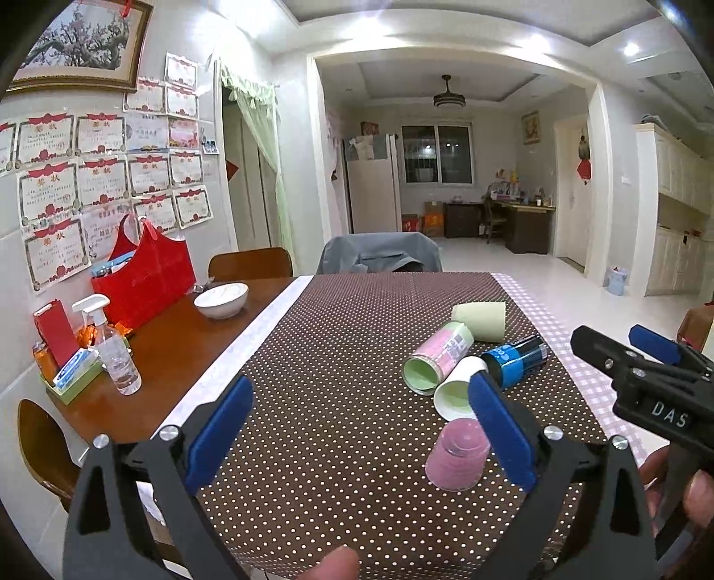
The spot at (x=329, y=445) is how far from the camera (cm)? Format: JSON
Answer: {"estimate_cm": 32.3}
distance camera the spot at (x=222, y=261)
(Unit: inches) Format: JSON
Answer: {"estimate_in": 46.4}
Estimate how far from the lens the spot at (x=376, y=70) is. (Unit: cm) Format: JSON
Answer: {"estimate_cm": 277.0}
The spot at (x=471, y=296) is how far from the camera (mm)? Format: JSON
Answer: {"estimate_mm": 704}
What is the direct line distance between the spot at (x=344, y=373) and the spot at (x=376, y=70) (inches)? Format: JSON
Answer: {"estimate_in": 157.1}
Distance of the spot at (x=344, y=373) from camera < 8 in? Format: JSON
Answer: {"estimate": false}
